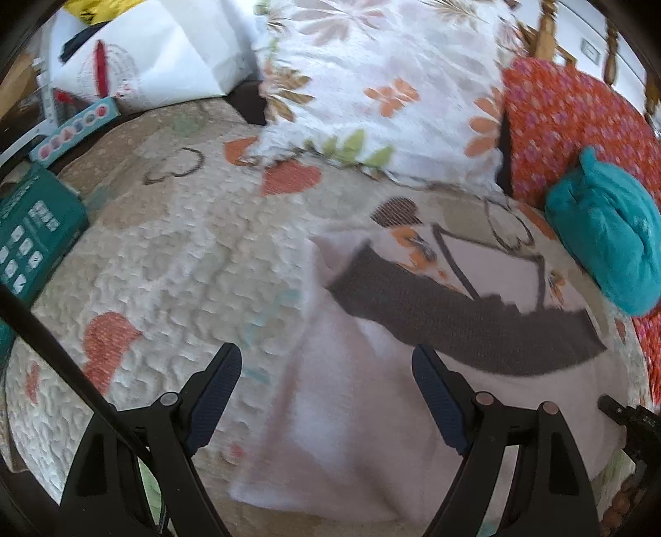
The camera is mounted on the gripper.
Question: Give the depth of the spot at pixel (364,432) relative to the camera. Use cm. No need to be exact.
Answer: About 16 cm

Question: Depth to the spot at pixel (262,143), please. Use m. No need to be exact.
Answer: About 0.35 m

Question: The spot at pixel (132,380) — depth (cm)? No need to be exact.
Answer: About 15 cm

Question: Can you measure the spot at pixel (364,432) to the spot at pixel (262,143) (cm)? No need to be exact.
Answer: About 39 cm

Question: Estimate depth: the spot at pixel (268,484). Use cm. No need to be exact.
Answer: About 12 cm

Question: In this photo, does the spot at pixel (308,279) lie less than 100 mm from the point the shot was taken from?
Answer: No

